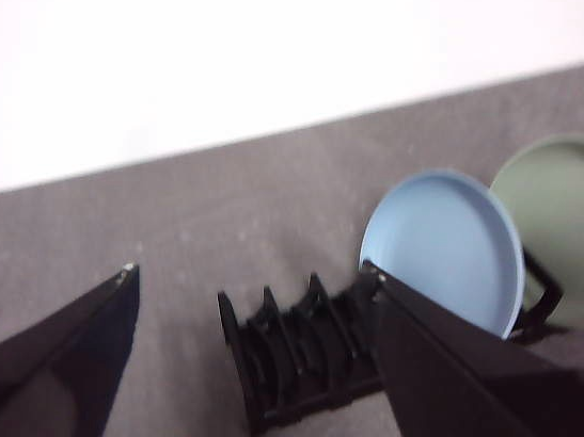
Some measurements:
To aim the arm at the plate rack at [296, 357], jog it 1.7 in right and 9.6 in down.
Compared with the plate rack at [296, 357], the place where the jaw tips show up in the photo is higher.
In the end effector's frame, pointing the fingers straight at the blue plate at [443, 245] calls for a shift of 7.8 in right and 6.5 in down.
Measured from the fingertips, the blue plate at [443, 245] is 16.6 in away.
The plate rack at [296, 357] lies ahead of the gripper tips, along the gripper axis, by 10.0 in.
